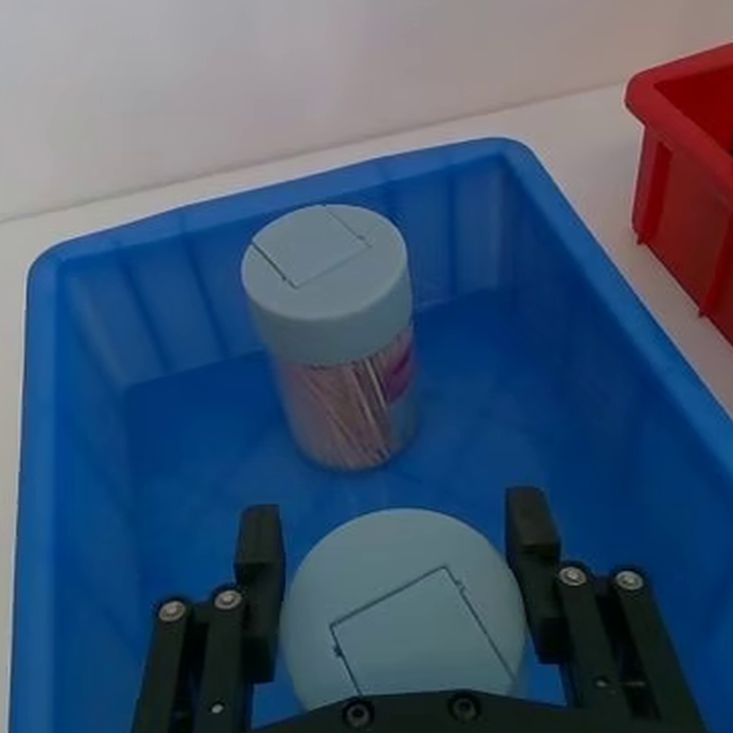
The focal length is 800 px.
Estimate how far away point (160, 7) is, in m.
0.342
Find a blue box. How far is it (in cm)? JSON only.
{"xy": [557, 389], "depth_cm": 28.4}
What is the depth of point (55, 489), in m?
0.195
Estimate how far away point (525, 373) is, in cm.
29.6
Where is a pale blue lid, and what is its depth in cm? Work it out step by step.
Location: (324, 272)
Endpoints: (247, 293), (408, 274)
Size in pixels = sqrt((408 - 247)^2 + (293 - 274)^2) = 162 px
Physical size ≈ 4.5 cm
Depth = focal length * physical size / size in pixels = 800 * 4.5 / 162 = 22.2 cm
